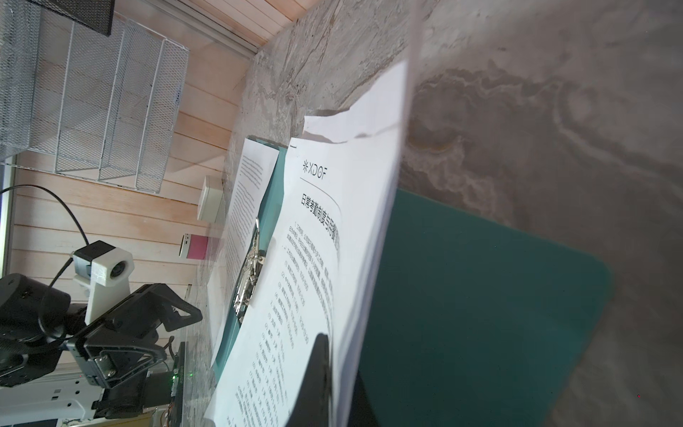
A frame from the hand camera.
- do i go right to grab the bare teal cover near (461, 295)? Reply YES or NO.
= YES.
